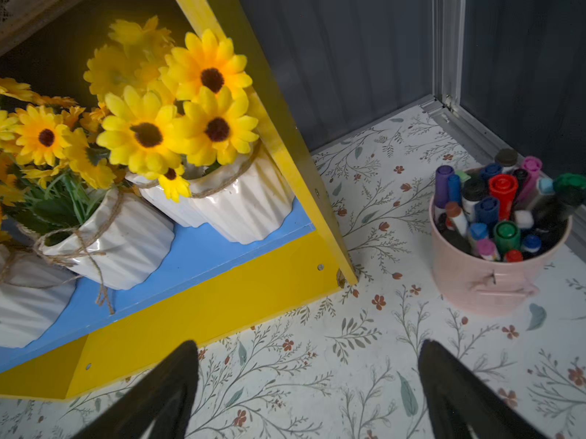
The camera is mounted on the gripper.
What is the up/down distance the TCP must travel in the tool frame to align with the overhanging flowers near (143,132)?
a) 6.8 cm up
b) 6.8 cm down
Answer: a) 6.8 cm up
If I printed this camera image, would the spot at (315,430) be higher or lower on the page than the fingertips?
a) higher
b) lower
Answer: b) lower
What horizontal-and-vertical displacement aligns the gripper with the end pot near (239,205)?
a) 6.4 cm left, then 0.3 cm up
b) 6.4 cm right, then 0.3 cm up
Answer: a) 6.4 cm left, then 0.3 cm up
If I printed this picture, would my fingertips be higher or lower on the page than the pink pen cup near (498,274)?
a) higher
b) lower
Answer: b) lower
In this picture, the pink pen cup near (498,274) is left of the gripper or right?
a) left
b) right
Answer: b) right
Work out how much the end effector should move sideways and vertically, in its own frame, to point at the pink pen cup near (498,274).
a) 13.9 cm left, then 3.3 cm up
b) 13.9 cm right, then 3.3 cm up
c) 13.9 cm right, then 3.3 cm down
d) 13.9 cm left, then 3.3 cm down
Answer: c) 13.9 cm right, then 3.3 cm down
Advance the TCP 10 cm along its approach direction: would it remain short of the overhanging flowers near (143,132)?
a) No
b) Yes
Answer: a) No
